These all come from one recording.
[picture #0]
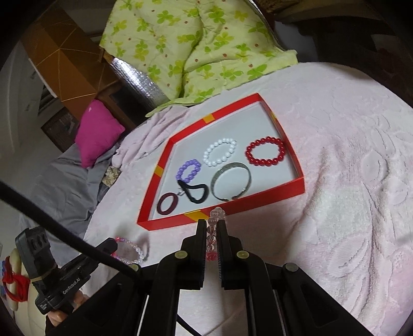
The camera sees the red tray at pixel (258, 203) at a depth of 178 millimeters.
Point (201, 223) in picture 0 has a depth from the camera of 117 millimeters.
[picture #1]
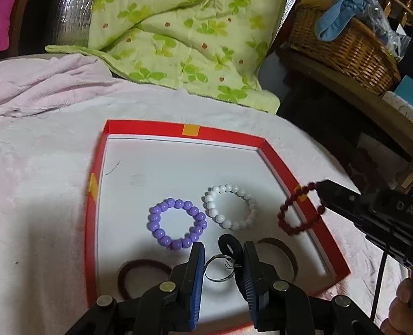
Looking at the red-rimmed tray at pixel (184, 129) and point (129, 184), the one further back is the red-rimmed tray at pixel (184, 129).
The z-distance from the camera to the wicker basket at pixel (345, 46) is 470 millimeters.
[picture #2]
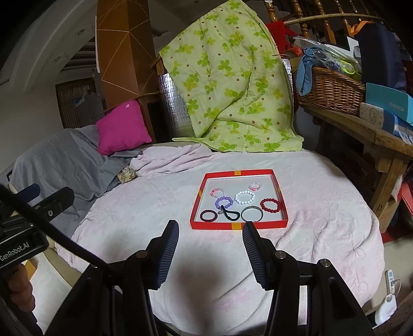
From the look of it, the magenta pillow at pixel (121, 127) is 895 millimeters from the camera.
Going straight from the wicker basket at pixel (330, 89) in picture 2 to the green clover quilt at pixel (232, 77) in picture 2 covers 632 millimeters.
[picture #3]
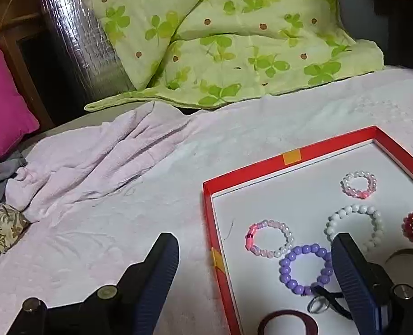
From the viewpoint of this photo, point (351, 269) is 87 millimeters away.
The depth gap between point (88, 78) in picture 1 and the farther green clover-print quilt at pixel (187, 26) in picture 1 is 254 millimeters.
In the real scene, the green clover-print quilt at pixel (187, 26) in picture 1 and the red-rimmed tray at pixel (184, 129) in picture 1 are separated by 578 millimeters, point to point.
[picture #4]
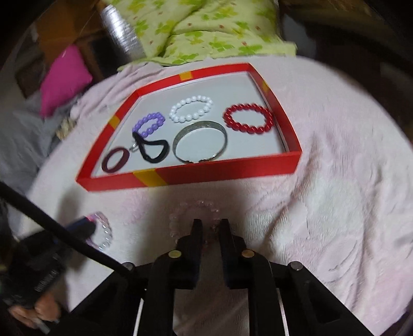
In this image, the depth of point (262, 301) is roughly 46 millimeters.
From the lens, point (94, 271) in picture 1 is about 127 millimeters away.
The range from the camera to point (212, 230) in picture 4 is 124 millimeters.
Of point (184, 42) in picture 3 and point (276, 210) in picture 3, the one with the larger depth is point (184, 42) in picture 3.
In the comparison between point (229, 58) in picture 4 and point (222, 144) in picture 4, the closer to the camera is point (222, 144) in picture 4.
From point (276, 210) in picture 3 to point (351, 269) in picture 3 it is 242 millimeters.
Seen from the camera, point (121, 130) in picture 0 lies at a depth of 790 millimeters.
